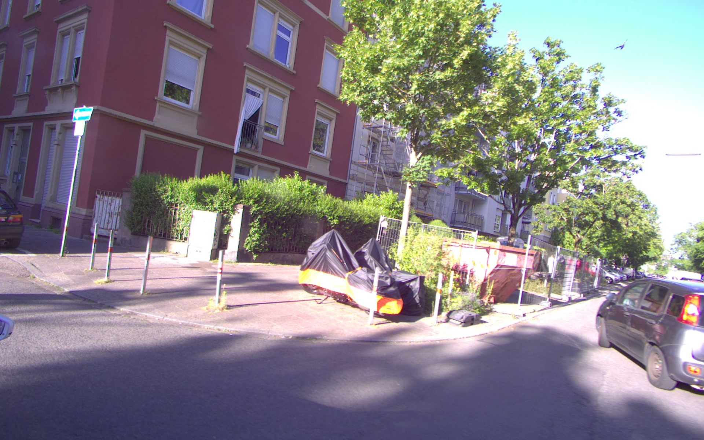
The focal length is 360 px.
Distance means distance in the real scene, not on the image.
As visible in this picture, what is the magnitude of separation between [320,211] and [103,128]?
7253 millimetres

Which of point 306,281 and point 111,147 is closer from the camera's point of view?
point 306,281

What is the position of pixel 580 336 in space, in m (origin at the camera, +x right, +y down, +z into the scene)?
(5.13, 2.32, 8.18)

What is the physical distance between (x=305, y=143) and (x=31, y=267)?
12211mm

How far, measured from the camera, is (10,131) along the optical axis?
1551 centimetres

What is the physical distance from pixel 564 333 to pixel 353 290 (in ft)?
17.7

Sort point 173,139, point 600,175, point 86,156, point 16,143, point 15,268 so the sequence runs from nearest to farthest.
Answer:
point 15,268 < point 86,156 < point 173,139 < point 16,143 < point 600,175

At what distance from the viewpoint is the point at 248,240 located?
10.6 metres

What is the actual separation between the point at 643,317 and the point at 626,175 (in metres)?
30.3

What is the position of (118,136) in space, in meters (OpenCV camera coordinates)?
(-7.60, -2.91, 11.73)

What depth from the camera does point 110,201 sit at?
36.8ft

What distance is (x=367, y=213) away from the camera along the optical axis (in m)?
14.8

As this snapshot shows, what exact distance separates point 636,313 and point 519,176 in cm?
1167

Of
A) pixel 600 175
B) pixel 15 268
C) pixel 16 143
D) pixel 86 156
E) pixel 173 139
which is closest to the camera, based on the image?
pixel 15 268

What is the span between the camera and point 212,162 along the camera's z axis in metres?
14.2

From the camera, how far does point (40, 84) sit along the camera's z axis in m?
13.9

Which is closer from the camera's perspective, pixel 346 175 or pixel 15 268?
pixel 15 268

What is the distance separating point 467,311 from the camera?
8210 mm

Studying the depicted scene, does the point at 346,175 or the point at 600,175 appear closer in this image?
the point at 346,175

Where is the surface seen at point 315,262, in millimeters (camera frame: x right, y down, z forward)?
(-792, 640, 7435)

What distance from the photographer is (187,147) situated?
43.9ft

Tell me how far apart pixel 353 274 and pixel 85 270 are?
547 centimetres

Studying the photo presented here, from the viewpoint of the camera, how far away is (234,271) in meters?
9.36
